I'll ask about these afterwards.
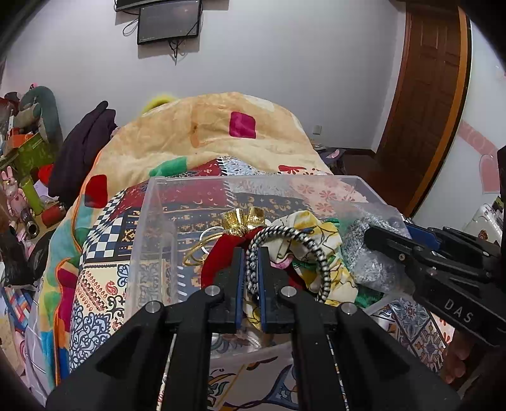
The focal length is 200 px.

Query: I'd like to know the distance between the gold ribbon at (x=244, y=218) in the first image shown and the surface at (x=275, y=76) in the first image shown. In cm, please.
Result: roughly 142.1cm
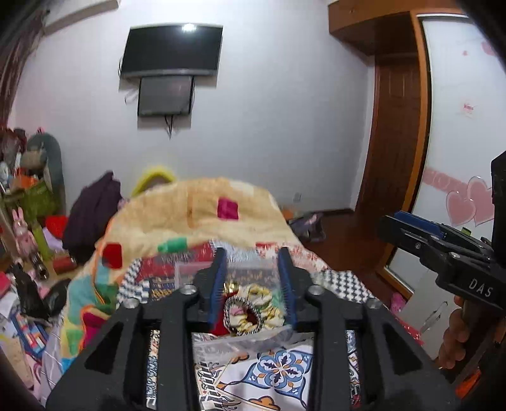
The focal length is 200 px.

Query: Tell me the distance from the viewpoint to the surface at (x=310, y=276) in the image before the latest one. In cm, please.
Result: roughly 11.6cm
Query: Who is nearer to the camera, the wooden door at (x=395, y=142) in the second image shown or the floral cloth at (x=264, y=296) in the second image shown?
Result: the floral cloth
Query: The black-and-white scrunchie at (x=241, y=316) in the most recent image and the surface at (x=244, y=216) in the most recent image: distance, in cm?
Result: roughly 53.8cm
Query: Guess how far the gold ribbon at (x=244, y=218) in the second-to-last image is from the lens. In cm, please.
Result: roughly 15.0cm
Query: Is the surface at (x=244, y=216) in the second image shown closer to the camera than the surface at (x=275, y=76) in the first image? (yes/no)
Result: yes
